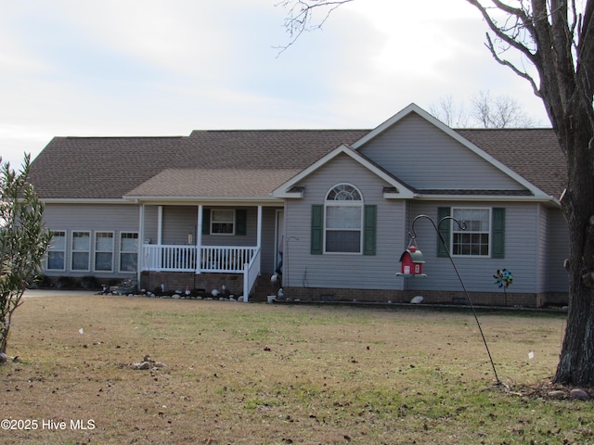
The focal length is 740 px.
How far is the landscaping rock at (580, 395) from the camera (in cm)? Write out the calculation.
Endpoints: (569, 393), (590, 397)
Real size ≈ 23.6 cm
Apparent size = √((590 - 569)² + (397 - 393)²) = 21 px
Depth = focal length · real size / apparent size = 740 · 23.6 / 21 = 831.6 cm
